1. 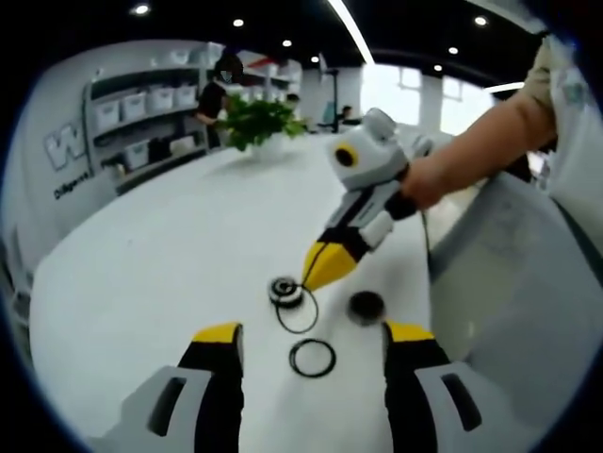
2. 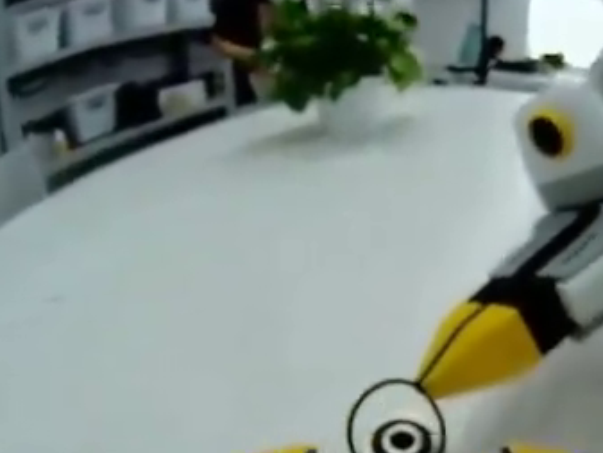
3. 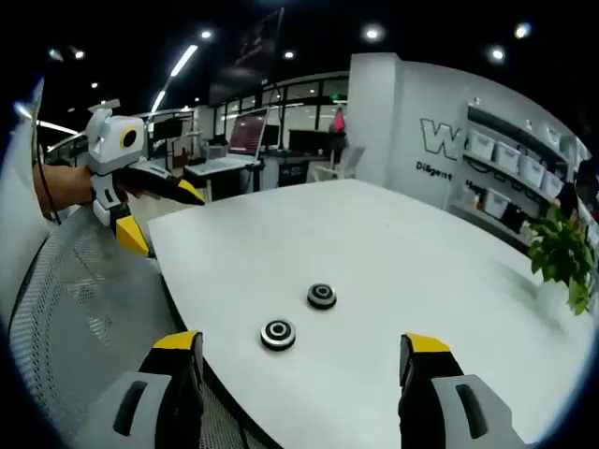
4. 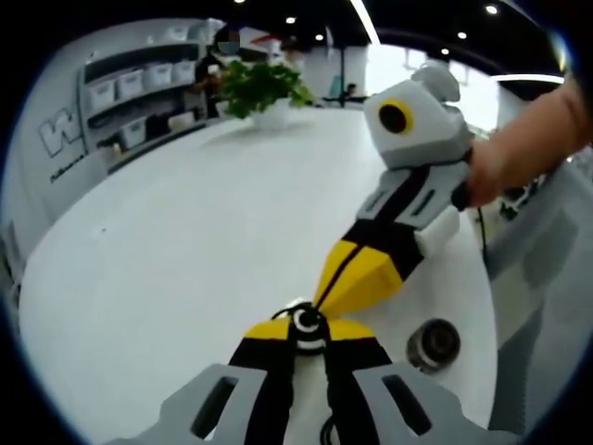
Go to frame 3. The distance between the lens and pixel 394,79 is 60 inches.
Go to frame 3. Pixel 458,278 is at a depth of 14 inches.
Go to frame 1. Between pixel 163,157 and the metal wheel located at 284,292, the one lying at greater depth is pixel 163,157.
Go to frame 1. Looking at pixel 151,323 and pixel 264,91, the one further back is pixel 264,91.
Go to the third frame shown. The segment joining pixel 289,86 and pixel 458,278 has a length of 156 inches.
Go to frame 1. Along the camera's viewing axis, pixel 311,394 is 6 inches out.
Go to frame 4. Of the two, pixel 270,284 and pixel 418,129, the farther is pixel 270,284.
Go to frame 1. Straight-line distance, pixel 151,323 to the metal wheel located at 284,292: 8 inches.
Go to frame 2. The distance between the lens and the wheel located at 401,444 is 6 inches.
